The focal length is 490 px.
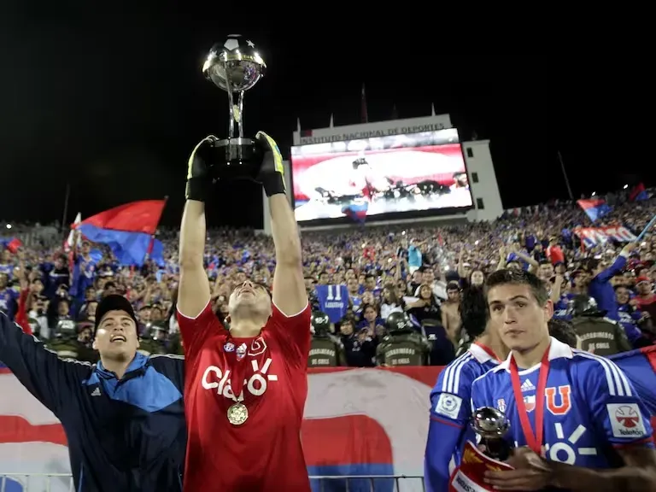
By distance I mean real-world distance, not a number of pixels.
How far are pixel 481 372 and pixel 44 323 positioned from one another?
246 inches

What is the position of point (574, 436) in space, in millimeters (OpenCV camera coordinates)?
(1110, 856, 2225)

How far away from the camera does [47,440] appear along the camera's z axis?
412cm

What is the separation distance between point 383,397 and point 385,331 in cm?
165

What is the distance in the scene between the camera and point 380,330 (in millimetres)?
6441

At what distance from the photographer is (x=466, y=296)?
4.09 m

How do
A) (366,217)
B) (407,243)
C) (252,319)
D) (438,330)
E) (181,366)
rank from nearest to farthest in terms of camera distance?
(252,319), (181,366), (438,330), (407,243), (366,217)

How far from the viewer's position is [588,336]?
15.7ft

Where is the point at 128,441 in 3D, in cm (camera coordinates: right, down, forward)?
(-133, 130, 328)

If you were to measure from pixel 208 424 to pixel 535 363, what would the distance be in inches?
65.6

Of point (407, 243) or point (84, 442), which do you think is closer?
point (84, 442)

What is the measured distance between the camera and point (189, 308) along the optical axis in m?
2.80

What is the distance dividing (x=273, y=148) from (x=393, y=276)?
6.86 metres

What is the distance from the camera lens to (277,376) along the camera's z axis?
8.40 feet

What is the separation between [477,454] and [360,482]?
7.35ft

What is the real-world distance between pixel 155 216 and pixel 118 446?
744 centimetres

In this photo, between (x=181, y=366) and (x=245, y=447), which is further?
(x=181, y=366)

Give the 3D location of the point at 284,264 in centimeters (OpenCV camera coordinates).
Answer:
(-24, 10, 273)

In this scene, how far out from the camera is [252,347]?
2682mm

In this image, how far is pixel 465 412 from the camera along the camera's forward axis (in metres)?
2.86

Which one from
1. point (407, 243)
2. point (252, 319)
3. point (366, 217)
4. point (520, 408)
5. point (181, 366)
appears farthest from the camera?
point (366, 217)

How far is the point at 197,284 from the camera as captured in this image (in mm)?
2834
